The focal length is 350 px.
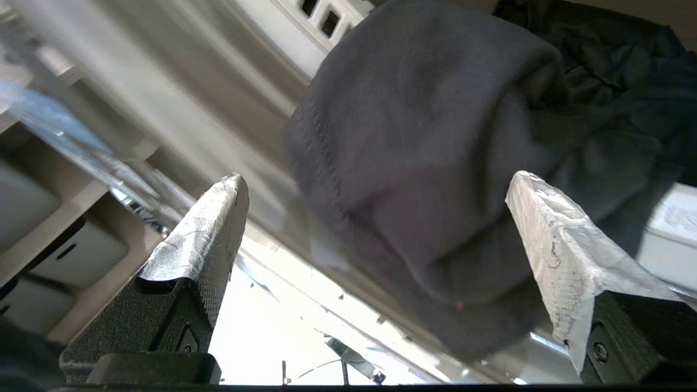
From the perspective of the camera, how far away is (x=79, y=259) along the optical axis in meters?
1.321

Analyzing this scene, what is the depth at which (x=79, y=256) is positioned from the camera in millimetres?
1313

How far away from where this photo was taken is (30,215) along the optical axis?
3.740 ft

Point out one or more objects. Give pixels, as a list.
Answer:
- dark grey garment [435, 180]

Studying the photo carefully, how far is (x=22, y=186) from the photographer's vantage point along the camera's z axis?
1073 millimetres
